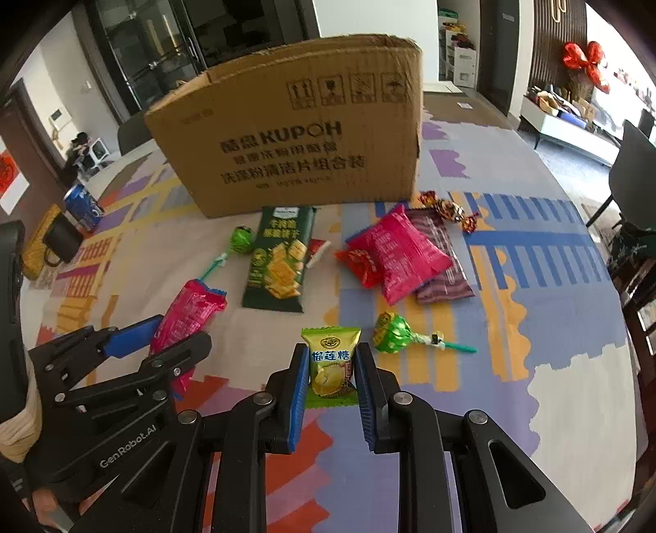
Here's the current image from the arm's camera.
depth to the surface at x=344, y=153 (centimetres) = 18.5
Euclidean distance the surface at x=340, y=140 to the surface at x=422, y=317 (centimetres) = 14.6
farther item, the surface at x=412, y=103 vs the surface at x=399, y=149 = surface at x=399, y=149
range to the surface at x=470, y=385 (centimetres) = 14.2
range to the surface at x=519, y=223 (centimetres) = 20.0
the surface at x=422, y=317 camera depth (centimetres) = 17.2
